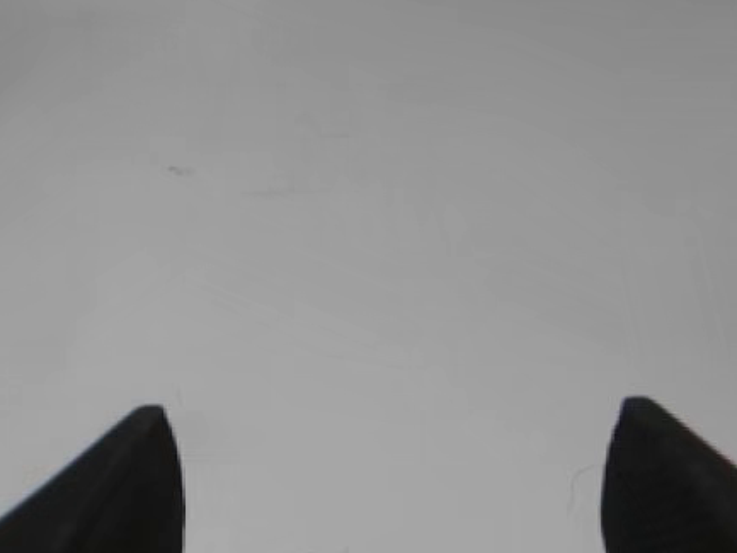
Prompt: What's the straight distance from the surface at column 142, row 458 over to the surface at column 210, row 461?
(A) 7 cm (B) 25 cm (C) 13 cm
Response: B

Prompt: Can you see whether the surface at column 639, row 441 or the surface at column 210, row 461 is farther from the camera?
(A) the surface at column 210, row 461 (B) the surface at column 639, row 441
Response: A

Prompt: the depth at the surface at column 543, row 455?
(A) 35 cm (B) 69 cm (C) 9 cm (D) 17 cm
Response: A

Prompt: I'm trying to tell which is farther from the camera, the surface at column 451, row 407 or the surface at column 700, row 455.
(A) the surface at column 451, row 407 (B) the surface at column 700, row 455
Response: A

